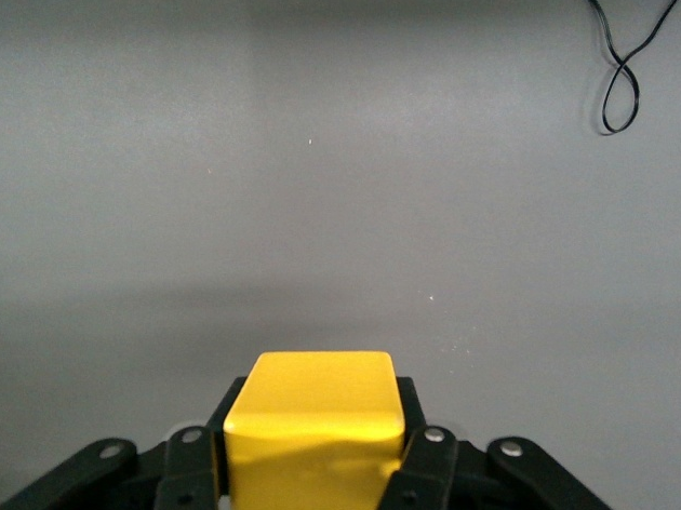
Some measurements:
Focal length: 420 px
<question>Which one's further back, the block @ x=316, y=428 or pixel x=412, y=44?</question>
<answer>Pixel x=412, y=44</answer>
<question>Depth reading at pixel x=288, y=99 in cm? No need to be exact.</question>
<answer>~46 cm</answer>
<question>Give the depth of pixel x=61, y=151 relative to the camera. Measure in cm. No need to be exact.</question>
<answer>~48 cm</answer>
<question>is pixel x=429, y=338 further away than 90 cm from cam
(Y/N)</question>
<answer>N</answer>
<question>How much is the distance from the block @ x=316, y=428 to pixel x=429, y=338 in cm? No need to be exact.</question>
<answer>~43 cm</answer>
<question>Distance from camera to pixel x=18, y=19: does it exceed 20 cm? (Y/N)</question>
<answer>Y</answer>
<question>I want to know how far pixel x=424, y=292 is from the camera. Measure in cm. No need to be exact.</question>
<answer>~51 cm</answer>
